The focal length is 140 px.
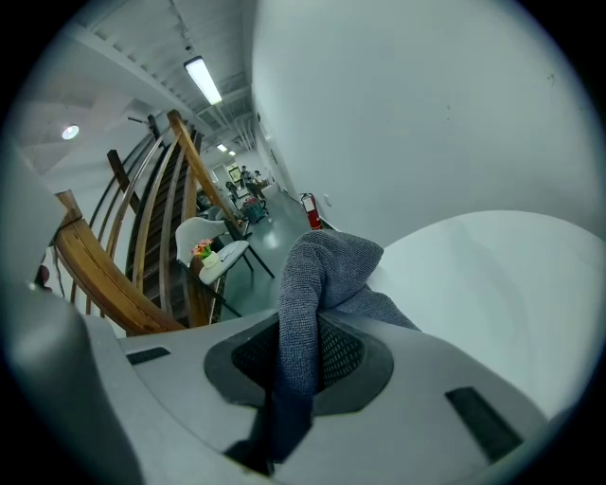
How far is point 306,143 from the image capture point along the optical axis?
1023mm

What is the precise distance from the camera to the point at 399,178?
1.416 feet

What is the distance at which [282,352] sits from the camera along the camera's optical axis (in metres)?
0.080

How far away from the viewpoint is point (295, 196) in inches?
102.35

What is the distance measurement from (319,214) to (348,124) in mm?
1208

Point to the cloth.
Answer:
[323, 270]

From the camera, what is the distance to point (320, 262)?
0.332 feet

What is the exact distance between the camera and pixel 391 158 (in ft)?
1.367

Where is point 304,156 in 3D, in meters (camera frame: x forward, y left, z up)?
(1.217, -0.010, 0.766)

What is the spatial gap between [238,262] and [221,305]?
629mm

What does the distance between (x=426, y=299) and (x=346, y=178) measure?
81.5 cm

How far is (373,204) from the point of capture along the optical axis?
65.5 centimetres

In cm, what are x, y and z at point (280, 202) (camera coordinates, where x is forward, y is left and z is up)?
(322.7, 52.2, 86.4)

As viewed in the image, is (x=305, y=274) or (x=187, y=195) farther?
(x=187, y=195)

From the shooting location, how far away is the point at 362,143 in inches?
19.99

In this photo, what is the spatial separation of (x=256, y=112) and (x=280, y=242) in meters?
2.483

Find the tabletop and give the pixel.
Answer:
(472, 275)

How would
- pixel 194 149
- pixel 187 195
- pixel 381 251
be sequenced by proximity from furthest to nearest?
pixel 194 149, pixel 187 195, pixel 381 251

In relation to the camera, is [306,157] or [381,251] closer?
[381,251]
